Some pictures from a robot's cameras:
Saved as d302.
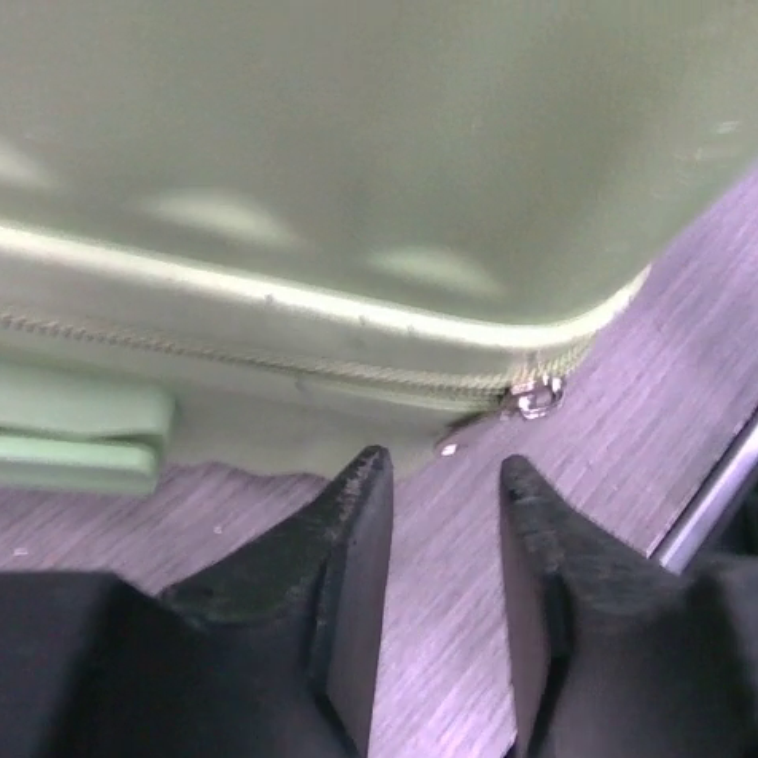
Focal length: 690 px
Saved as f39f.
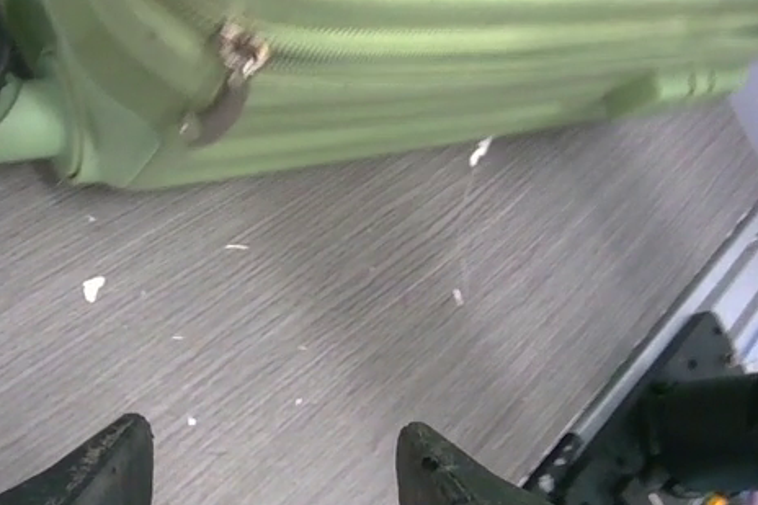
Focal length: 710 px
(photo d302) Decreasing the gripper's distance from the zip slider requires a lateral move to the right.
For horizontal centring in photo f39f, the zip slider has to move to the right.
